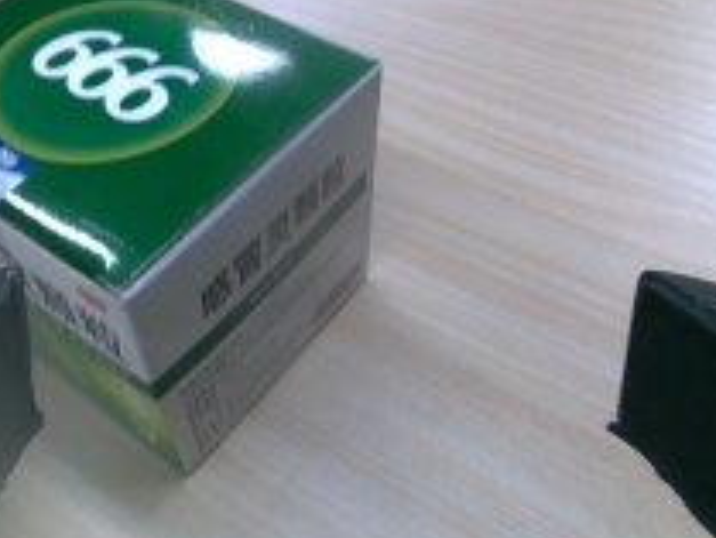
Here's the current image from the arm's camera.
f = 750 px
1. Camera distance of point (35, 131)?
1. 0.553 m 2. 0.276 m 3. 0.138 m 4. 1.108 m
3.
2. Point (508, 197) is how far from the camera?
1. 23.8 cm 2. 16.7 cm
1.
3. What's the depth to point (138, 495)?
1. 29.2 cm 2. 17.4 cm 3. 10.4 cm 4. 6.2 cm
2.
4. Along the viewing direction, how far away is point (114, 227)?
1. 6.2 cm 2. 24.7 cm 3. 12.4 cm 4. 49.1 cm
3.
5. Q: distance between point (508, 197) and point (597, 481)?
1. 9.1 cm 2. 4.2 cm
1.
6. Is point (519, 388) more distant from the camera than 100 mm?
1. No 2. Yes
2.
